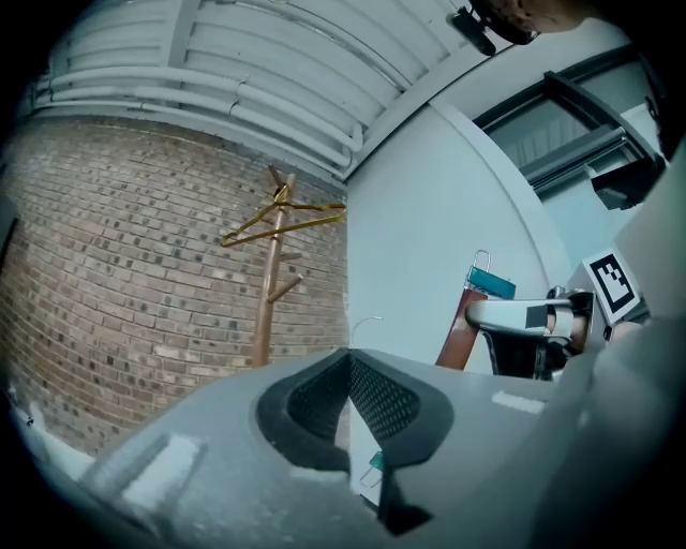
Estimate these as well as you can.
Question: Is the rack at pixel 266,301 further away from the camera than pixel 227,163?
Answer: No

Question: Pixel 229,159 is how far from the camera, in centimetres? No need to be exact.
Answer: 84 cm

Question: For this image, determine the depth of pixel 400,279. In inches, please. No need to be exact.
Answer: 32 in

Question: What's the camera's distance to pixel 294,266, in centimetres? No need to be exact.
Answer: 95 cm

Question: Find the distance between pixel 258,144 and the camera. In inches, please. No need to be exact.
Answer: 38 in

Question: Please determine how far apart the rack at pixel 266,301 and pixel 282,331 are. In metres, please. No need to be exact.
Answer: 0.56 m

